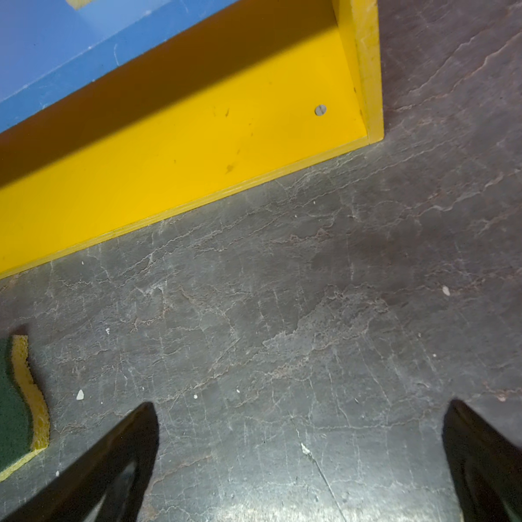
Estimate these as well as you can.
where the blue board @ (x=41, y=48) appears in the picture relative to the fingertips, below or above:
Above.
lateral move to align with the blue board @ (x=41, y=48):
0.124 metres left.
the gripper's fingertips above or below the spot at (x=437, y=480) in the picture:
Above.
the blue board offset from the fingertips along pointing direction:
0.104 metres.
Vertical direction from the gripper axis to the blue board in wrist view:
Up.
